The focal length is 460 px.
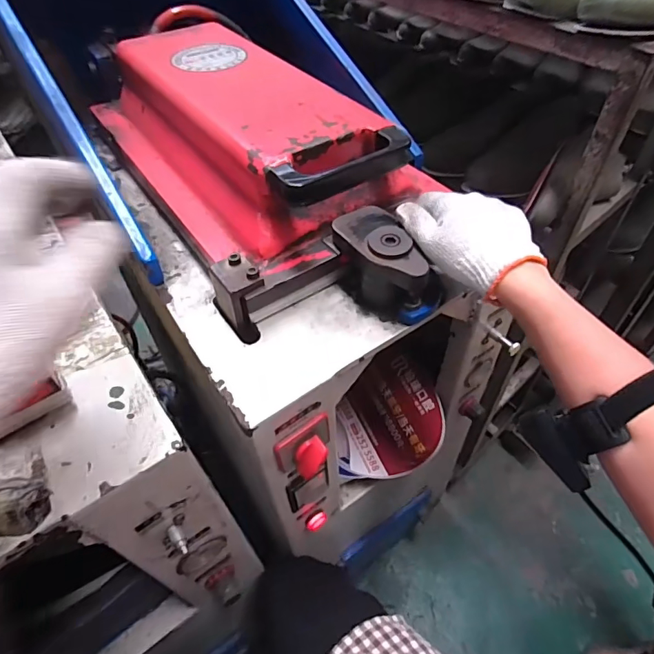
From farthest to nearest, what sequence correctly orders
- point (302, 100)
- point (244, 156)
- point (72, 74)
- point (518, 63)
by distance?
point (518, 63), point (72, 74), point (302, 100), point (244, 156)

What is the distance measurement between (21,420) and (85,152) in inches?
11.79

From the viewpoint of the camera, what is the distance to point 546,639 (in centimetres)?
102.0

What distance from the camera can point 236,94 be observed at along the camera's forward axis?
523 millimetres

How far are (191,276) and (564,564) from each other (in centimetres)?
110.2

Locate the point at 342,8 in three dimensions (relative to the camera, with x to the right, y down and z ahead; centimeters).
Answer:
(4.1, -81.8, 113.5)

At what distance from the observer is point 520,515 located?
114.4 centimetres

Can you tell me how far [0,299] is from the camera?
0.729ft

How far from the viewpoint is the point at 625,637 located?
977 mm

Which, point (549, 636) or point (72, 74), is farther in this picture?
point (549, 636)

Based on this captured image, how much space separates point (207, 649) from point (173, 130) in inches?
30.29

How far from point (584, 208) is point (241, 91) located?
0.450 metres

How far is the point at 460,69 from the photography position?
0.864m

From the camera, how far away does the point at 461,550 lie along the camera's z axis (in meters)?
1.129

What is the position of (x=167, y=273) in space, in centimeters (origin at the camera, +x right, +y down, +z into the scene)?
(-17.7, -6.1, 52.2)

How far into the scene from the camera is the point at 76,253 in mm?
253

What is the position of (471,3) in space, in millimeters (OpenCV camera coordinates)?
(176, -392, 524)

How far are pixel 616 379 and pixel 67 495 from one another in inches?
16.85

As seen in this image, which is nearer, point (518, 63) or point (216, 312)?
point (216, 312)

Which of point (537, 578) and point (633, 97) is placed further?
point (537, 578)

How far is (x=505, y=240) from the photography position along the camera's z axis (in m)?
0.397

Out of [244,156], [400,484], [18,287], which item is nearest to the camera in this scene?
[18,287]

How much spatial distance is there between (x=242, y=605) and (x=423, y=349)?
0.515 m
